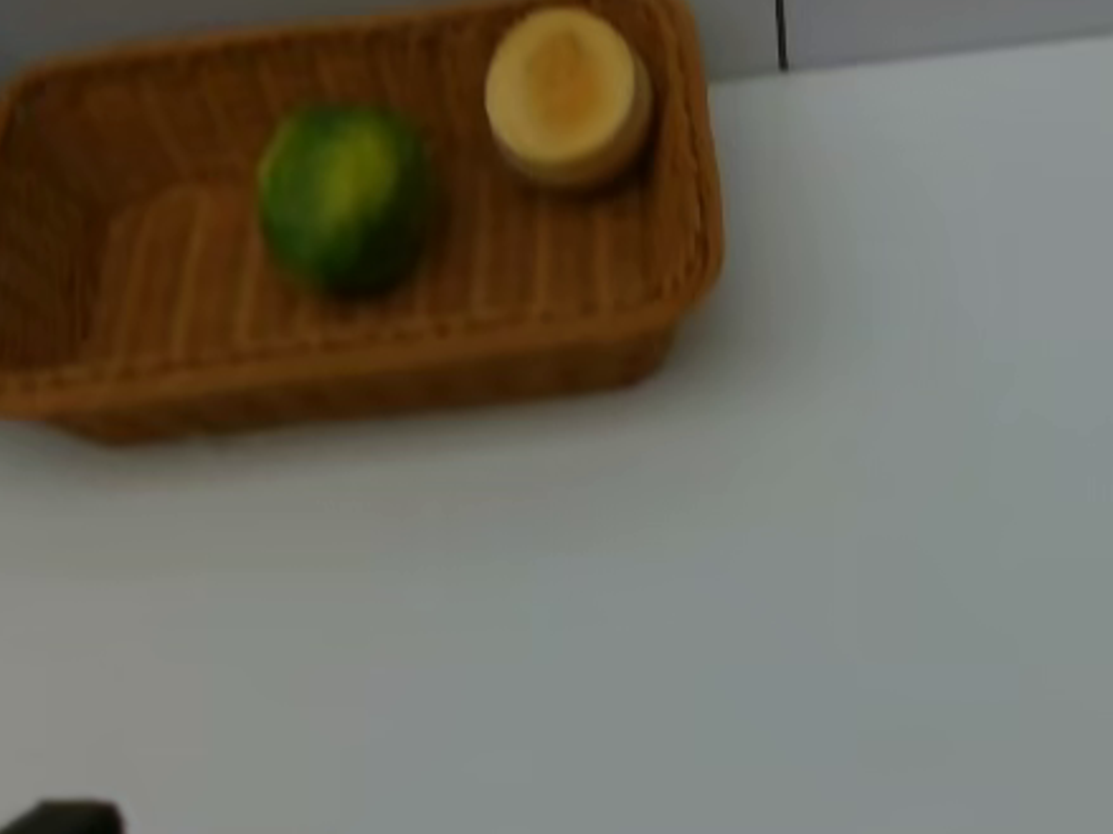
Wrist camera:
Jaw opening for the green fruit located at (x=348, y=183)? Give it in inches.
2.6 in
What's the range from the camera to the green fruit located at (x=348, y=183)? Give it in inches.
23.1 in
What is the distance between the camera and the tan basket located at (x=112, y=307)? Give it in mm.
639 mm
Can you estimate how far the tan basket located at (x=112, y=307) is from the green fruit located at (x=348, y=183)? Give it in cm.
12.8 cm
